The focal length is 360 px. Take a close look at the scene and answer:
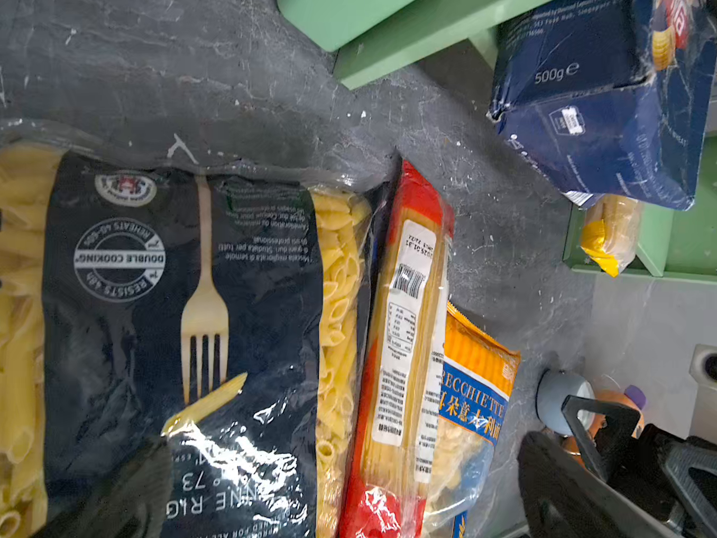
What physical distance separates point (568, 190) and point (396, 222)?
12.6 cm

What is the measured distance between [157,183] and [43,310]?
0.061 meters

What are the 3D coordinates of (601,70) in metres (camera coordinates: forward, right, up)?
(0.154, 0.105, 0.080)

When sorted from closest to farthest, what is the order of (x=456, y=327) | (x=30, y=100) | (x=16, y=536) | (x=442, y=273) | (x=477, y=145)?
(x=16, y=536), (x=30, y=100), (x=442, y=273), (x=456, y=327), (x=477, y=145)

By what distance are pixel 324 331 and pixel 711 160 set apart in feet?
2.007

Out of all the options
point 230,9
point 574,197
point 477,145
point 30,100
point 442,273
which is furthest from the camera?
point 477,145

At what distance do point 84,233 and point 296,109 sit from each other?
17.2 centimetres

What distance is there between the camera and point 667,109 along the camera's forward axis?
21.4 centimetres

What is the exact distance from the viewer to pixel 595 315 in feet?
2.317

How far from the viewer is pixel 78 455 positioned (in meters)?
0.133

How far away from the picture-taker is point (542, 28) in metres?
0.170

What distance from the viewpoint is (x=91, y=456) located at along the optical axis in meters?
0.134

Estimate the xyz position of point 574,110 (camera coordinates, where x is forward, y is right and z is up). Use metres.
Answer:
(0.167, 0.101, 0.069)

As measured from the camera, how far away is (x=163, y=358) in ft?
0.460

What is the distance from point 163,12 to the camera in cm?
19.9

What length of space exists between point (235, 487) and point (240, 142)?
0.188 m

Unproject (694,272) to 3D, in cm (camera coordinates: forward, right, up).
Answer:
(48.1, 44.0, -0.4)

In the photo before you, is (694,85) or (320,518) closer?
(320,518)

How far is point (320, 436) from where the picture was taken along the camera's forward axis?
0.190 meters

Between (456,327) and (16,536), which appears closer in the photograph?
(16,536)

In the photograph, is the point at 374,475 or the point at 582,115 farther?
the point at 374,475

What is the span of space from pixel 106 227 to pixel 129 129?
0.089 m

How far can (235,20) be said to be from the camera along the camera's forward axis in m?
0.226
